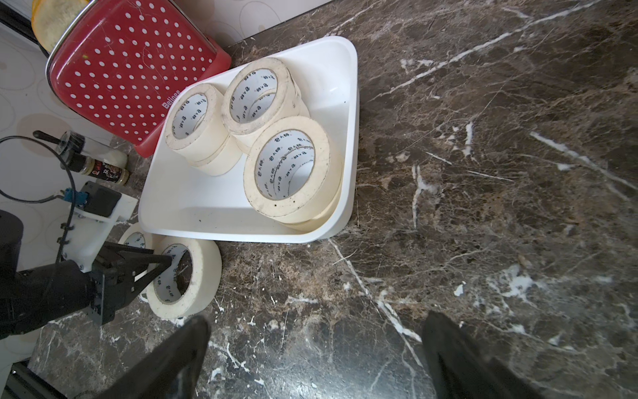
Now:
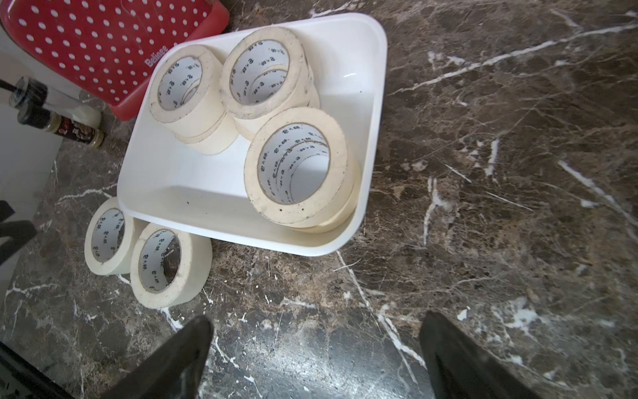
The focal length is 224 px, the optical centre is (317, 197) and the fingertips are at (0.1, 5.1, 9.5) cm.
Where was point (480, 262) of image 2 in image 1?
[470, 236]
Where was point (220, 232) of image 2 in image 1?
[224, 234]
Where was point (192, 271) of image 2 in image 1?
[204, 277]
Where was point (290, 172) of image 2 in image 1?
[288, 179]
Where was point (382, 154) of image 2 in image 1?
[368, 151]
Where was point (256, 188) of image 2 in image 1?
[254, 190]
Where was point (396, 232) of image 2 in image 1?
[388, 220]
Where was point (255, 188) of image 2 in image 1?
[252, 190]
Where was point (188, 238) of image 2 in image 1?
[198, 247]
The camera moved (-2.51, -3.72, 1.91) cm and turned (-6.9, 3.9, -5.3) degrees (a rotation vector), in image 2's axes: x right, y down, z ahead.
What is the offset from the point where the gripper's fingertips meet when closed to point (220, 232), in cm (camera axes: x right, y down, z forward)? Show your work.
Same point in image 1: (224, 234)
Lens distortion: small
With the camera's turn undone = (224, 234) rotated by (6.9, -3.9, 5.3) degrees = (205, 198)
Shift in y = 198 - 232 = -34 px
Pixels from centre = 198 - 197 = 1 px
Depth = (focal length * move down - pixels from centre * move ahead) / shift = (224 * (-3.72) - 1 * 1.91) / (-34) = (-833.28 - 1.91) / (-34) = -835.19 / (-34) = 24.6 cm
Right of the camera ~ -10.8 cm
Down from the camera ~ 3.5 cm
From the fingertips = (right, down, depth) - fingertips = (-10.8, 3.5, 24.6) - (0.1, 5.1, 9.5) = (-10.9, -1.6, 15.1) cm
Between the fingers? no
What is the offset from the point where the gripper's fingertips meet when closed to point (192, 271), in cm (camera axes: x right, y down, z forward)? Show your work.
Same point in image 1: (204, 277)
Lens distortion: small
With the camera's turn undone = (204, 277) rotated by (6.9, -3.9, 5.3) degrees = (182, 239)
Shift in y = 239 - 271 = -32 px
Pixels from centre = 239 - 197 = 42 px
Depth = (focal length * move down - pixels from centre * move ahead) / shift = (224 * (-3.72) - 42 * 1.91) / (-32) = (-833.28 - 80.22) / (-32) = -913.5 / (-32) = 28.5 cm
Right of the camera ~ -16.0 cm
Down from the camera ~ 8.7 cm
From the fingertips = (right, down, depth) - fingertips = (-16.0, 8.7, 28.5) - (0.1, 5.1, 9.5) = (-16.1, 3.6, 19.0) cm
Between the fingers? no
